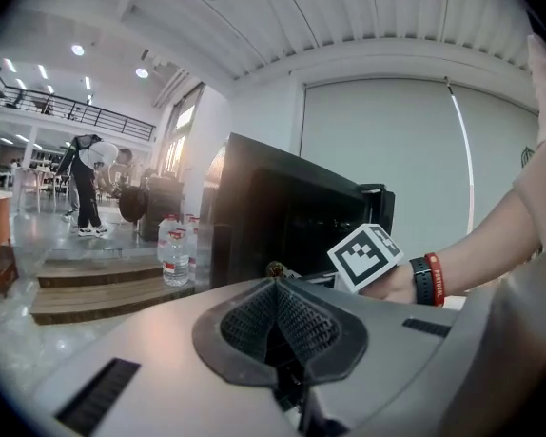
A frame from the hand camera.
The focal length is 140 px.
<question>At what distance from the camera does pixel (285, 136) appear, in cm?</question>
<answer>Its depth is about 147.3 cm.</answer>
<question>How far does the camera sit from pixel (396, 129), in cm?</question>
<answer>It's about 107.8 cm away.</answer>
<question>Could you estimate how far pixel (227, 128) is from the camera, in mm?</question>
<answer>I'd say 2028 mm.</answer>
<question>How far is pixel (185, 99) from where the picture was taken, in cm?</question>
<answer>448.7 cm.</answer>
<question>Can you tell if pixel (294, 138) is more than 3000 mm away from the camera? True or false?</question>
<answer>False</answer>
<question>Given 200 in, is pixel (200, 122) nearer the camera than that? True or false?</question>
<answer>True</answer>
